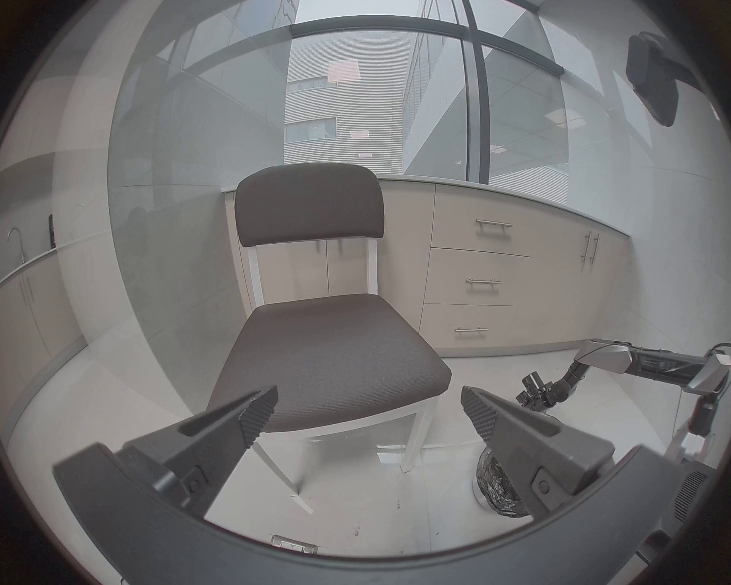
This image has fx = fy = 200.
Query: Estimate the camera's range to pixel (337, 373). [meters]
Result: 0.274 m
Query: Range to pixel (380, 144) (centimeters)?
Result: 109.5 cm
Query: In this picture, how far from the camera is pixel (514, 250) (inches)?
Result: 25.4 in
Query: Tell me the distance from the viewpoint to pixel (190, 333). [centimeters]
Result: 50.9 cm
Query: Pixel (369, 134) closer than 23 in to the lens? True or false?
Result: false
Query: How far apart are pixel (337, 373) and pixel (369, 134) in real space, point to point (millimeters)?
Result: 1391 mm
